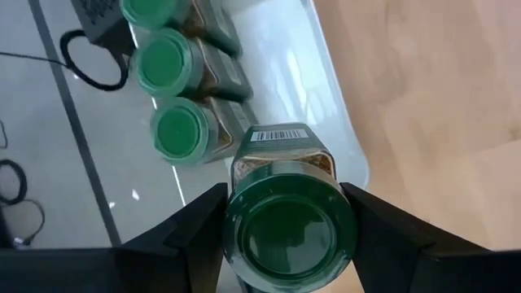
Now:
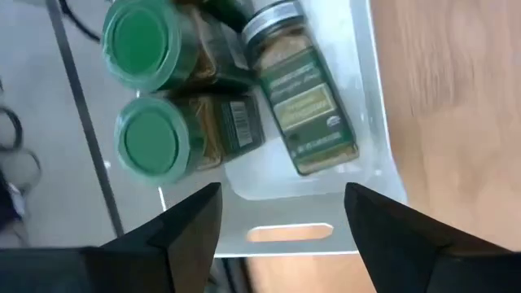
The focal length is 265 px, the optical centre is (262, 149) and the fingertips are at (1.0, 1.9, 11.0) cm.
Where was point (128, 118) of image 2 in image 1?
[159, 120]
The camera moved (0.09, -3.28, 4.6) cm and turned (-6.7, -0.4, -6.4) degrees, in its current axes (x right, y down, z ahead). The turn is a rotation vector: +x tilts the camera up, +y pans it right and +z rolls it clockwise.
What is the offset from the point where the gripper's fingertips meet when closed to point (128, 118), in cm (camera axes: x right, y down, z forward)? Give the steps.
In image 1: (159, 120)
Lens distortion: small
Corrected for the turn = (159, 120) rotated by (6.7, 0.4, 6.4) degrees = (165, 77)
Disparity in y = 77 − 118 = -41 px
Pixels from centre = 77 − 149 = -72 px
Depth = (focal length × move down − pixels from centre × move ahead) / disparity = (265 × (-3.28) − (-72) × 4.6) / (-41) = (-869.2 − (-331.2)) / (-41) = -538 / (-41) = 13.1 cm
Right of the camera = (x − centre x) × depth / focal length = (128 − 262) × 13.1 / 265 = -6.6 cm
Down from the camera = (y − centre y) × depth / focal length = (118 − 149) × 13.1 / 265 = -1.5 cm
Offset = (right, down, depth) − fingertips = (-6.6, -1.5, 13.1) − (1.0, 1.9, 11.0) = (-7.6, -3.4, 2.1) cm
Would closing now pinch that exact spot? no
